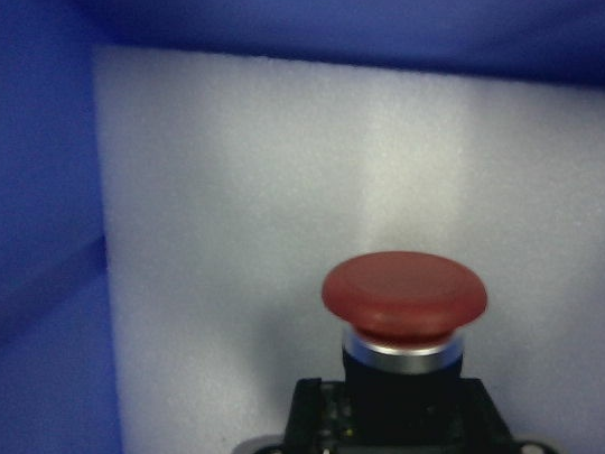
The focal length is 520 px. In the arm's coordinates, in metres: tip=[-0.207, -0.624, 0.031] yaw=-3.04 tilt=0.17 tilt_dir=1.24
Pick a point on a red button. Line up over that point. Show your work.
Red button: at (405, 298)
Where the gripper would land: (390, 412)
Error right in the picture ≈ 0.003 m
Error up in the picture ≈ 0.050 m
Picture right, in the arm's axes = (cos(yaw), sin(yaw)) = (cos(-3.04), sin(-3.04)) = (-0.995, -0.101)
Picture up, in the arm's axes = (-sin(yaw), cos(yaw)) = (0.101, -0.995)
Move = error right * picture right + error up * picture up = 0.003 * (-0.995, -0.101) + 0.050 * (0.101, -0.995) = (0.002, -0.050) m
Goal = tip + move = (-0.207, -0.624) + (0.002, -0.050) = (-0.205, -0.674) m
Length of the move = sqrt(0.002^2 + (-0.050)^2) = 0.050 m
Lined up to begin with (within 0.02 m)? 0.050 >= 0.02, so no
